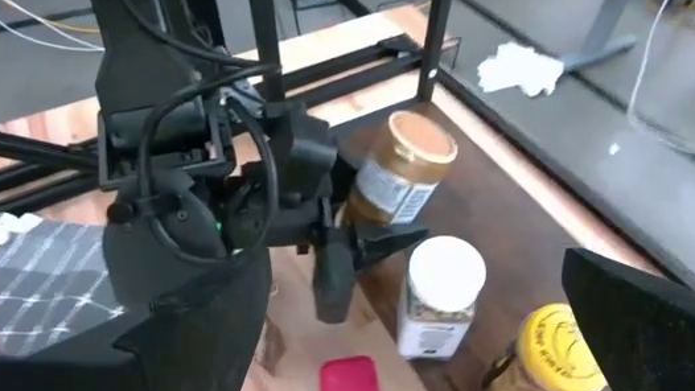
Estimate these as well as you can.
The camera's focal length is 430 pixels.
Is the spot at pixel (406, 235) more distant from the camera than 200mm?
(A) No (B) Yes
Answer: (B) Yes
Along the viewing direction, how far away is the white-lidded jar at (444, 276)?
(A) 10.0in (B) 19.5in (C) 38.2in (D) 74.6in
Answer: (A) 10.0in
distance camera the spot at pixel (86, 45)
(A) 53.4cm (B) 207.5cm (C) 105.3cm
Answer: (B) 207.5cm
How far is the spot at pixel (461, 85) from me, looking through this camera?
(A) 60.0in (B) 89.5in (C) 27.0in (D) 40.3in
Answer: (C) 27.0in
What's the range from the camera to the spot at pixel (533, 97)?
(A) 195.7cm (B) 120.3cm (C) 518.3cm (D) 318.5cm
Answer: (A) 195.7cm
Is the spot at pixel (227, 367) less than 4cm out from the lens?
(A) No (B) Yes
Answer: (A) No
